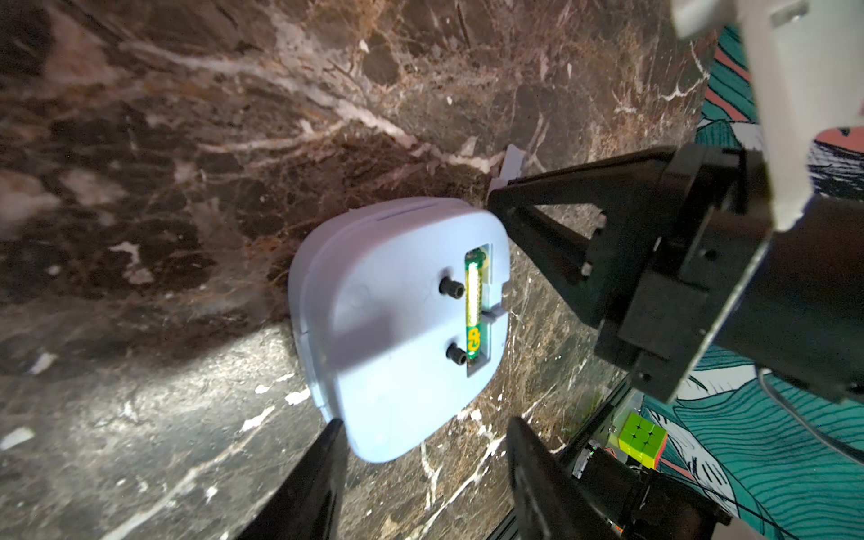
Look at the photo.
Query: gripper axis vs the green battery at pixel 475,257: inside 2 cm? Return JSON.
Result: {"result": false}
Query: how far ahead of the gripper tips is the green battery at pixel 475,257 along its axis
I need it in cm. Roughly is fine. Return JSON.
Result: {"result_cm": 5}
